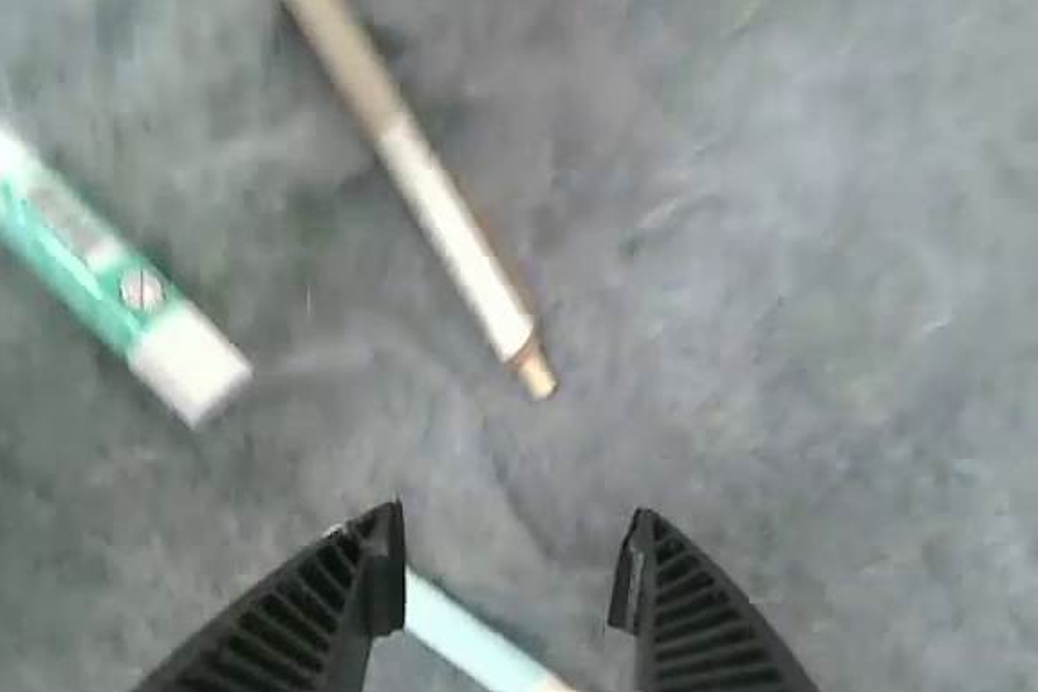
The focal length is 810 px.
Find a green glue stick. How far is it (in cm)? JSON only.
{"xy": [92, 264], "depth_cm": 18.7}
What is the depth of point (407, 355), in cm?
20.7
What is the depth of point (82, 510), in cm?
20.1
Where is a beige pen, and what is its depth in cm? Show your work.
Position in the image: (407, 167)
Endpoints: (397, 188), (439, 162)
Size in the image = √((439 − 397)² + (188 − 162)²) = 49 px
Real size ≈ 1.2 cm
Depth = focal length × real size ÷ size in the image = 810 × 1.2 ÷ 49 = 19.8 cm
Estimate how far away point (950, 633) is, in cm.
21.6
